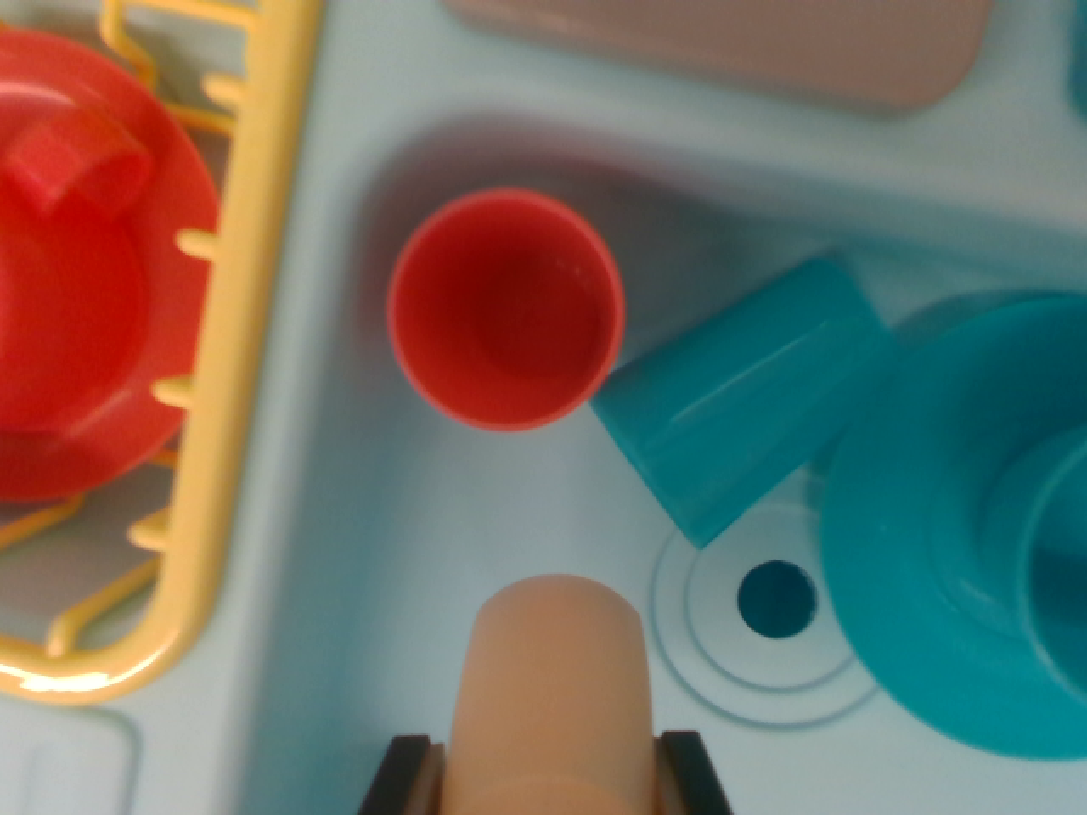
From this photo, how wide is the red cup at (506, 314)?
[A] 2 centimetres
[B] 4 centimetres
[B]
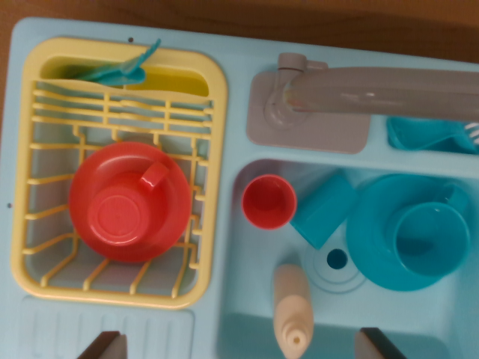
From this photo, how wide is the yellow dish rack?
[A] 3 centimetres
[B] 14 centimetres
[C] 5 centimetres
[D] 8 centimetres
[B]
